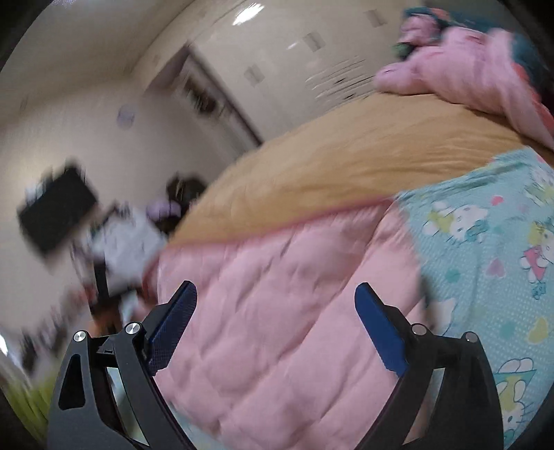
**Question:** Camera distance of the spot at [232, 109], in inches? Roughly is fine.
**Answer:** 97 in

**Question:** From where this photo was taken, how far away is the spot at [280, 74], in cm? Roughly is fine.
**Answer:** 192 cm

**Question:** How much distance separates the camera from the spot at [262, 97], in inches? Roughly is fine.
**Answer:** 85 in

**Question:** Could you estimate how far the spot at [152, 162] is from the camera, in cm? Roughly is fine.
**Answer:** 220 cm

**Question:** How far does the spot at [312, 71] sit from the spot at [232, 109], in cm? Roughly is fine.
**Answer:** 116 cm

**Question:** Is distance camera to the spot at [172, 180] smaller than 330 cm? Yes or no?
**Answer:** yes

